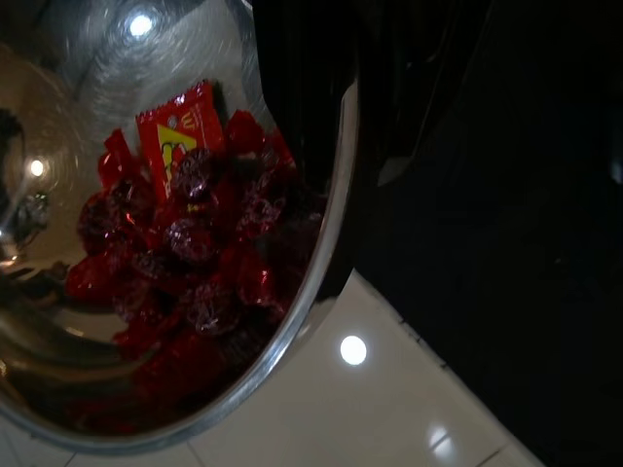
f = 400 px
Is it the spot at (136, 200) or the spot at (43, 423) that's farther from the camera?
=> The spot at (136, 200)
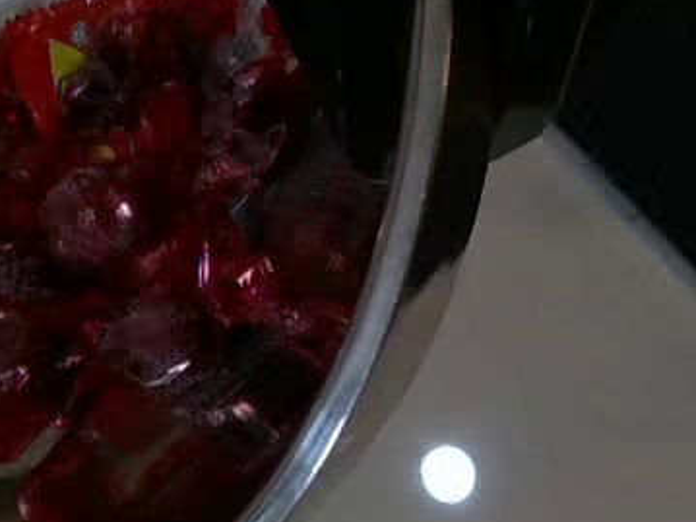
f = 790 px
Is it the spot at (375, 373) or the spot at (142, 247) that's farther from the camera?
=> The spot at (142, 247)
